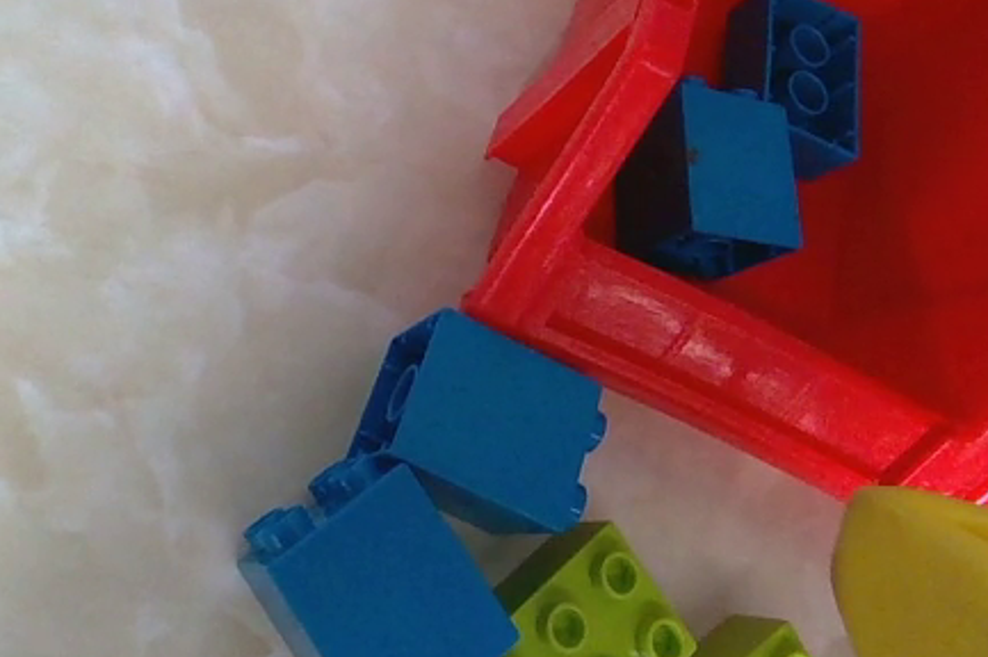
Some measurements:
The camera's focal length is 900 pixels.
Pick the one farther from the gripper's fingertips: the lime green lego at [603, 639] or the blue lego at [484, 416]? The lime green lego.
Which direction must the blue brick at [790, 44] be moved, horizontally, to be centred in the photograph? Left.
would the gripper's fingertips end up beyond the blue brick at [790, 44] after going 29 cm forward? Yes.
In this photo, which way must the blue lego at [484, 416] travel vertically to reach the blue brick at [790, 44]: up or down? Up.
